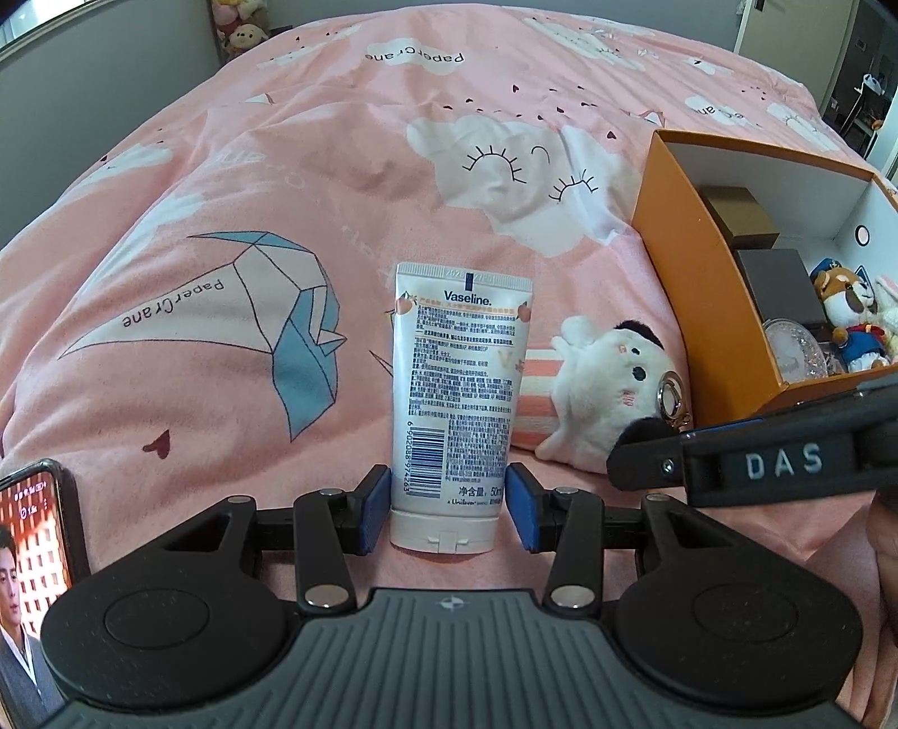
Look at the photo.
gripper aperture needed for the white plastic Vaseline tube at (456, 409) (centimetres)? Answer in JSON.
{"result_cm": 4.2}
